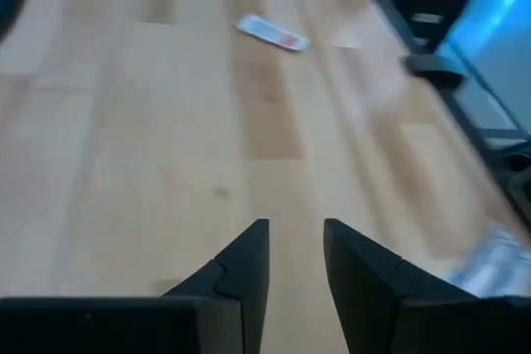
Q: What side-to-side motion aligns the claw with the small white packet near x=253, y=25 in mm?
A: 27 mm left
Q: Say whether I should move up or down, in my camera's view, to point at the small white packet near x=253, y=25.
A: up
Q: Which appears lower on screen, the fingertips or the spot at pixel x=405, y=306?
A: the spot at pixel x=405, y=306
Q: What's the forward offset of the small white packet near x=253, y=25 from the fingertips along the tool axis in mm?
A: about 241 mm
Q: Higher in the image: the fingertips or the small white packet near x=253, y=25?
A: the small white packet near x=253, y=25
